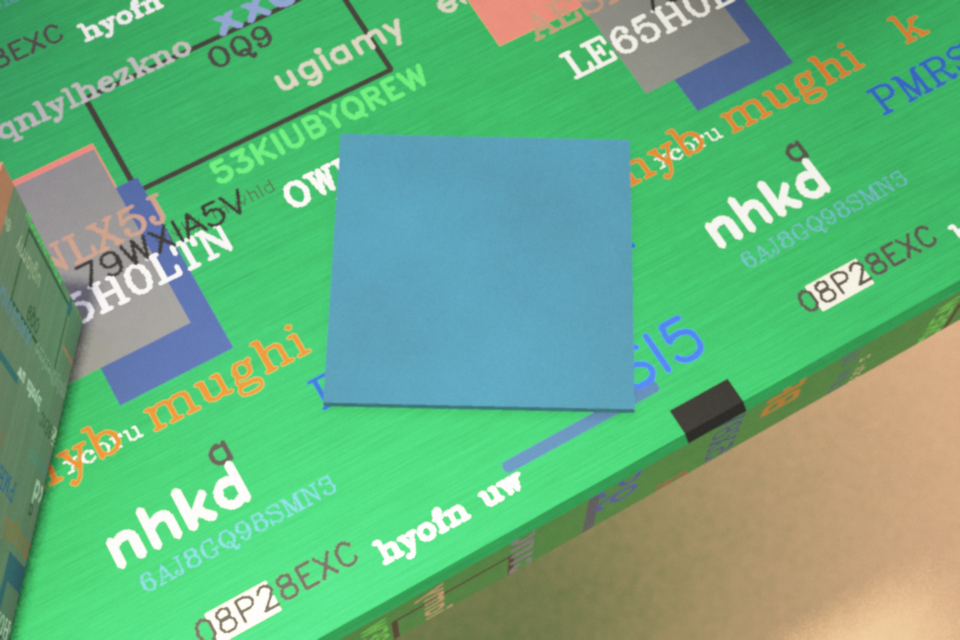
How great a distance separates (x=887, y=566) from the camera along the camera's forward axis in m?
1.258

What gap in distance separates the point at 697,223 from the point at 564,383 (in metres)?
0.055

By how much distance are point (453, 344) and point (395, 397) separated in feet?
0.063

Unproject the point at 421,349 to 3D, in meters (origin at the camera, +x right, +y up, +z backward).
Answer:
(-0.014, -0.007, -0.388)

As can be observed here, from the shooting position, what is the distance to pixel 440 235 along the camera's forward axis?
40.1 cm

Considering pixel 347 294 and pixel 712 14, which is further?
pixel 712 14

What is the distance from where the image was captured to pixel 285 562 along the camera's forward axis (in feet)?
1.210

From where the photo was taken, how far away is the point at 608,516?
401 mm

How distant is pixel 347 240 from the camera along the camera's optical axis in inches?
15.75

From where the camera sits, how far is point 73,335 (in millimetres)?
386

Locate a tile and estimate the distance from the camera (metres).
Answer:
(482,275), 0.396 metres

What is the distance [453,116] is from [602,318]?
2.67 inches

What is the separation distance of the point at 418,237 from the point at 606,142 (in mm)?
54

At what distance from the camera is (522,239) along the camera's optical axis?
0.400 meters

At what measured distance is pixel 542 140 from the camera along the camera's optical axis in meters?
0.412

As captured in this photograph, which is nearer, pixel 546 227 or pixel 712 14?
pixel 546 227

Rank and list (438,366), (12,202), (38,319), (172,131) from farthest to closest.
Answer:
(172,131) > (438,366) > (38,319) > (12,202)

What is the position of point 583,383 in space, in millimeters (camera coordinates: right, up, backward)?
(24, -15, -385)
